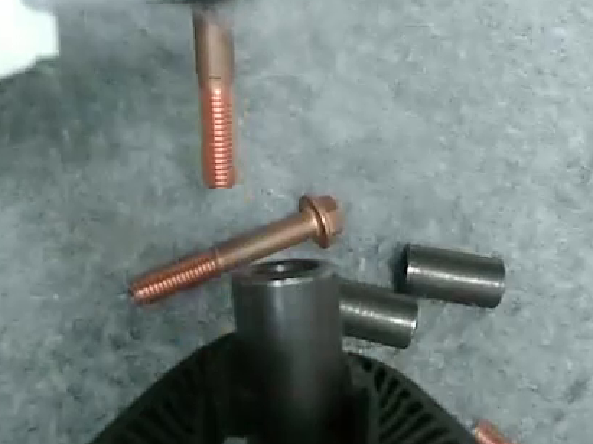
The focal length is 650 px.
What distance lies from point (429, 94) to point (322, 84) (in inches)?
1.92

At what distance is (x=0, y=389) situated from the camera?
18.3cm

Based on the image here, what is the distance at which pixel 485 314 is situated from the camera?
0.722ft

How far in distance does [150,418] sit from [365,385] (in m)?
0.04

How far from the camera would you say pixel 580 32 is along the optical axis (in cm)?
34.0

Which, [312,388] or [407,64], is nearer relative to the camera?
[312,388]

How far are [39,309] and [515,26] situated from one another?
0.27 meters

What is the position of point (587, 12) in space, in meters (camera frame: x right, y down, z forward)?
(0.160, -0.116, 0.354)

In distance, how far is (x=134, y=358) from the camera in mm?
194

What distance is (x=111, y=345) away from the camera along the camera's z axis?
7.70 inches

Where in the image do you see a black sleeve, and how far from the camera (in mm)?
(286,343), 108 mm

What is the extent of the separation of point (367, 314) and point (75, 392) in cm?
8.7

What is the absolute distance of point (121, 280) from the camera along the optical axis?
209mm

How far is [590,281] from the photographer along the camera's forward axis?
235 mm

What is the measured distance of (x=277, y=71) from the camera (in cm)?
28.4

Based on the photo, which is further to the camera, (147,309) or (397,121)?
(397,121)

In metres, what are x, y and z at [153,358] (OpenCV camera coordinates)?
(-0.042, 0.040, 0.194)

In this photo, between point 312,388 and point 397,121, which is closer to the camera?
point 312,388
